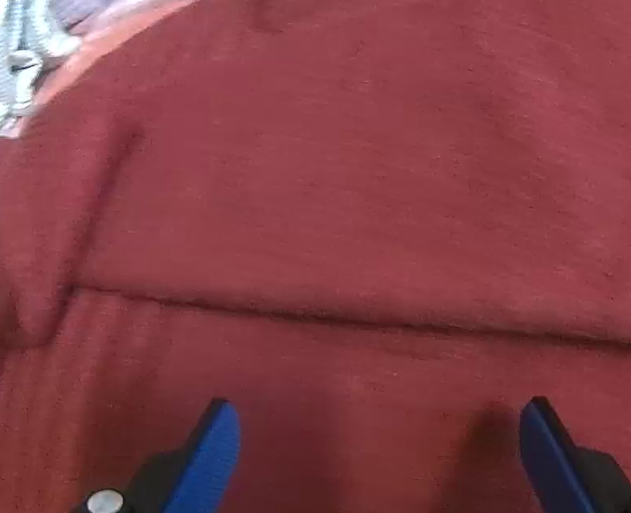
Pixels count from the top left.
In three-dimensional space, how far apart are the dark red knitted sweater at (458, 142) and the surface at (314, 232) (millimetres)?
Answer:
57 millimetres or so.
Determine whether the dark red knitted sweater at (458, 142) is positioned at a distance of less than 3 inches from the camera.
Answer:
No.
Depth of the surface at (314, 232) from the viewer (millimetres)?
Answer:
I'd say 169 millimetres.
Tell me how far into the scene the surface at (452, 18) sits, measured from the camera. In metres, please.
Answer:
0.183 metres, roughly.
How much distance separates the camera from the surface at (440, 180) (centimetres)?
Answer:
It's about 15.4 centimetres away.
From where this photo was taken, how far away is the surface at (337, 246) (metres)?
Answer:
0.162 metres, roughly.
